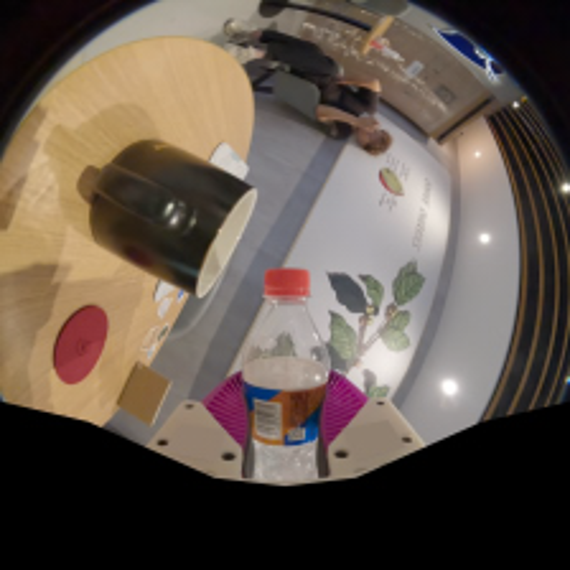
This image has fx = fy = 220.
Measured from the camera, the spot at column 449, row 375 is 125 cm away.
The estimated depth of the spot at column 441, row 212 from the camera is 160 cm.
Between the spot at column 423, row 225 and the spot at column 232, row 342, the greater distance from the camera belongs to the spot at column 423, row 225.
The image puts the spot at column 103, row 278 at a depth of 16 cm.
